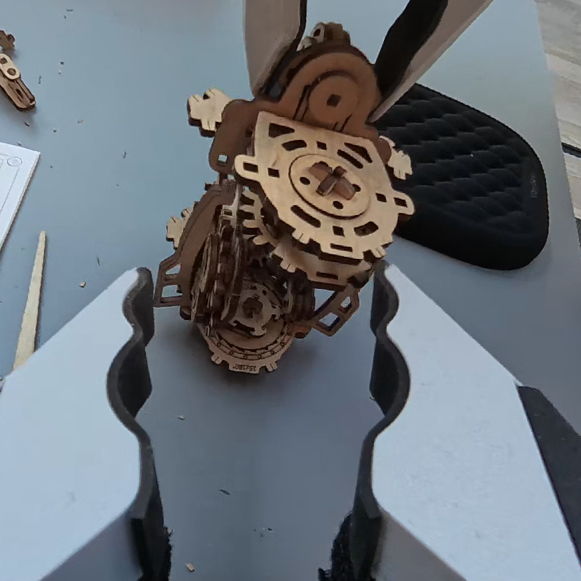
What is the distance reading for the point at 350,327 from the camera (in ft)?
0.818

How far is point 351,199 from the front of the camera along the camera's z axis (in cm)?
15.2

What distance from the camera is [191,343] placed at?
219 millimetres

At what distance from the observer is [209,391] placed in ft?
0.685

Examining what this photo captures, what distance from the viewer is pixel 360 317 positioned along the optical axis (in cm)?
25.6
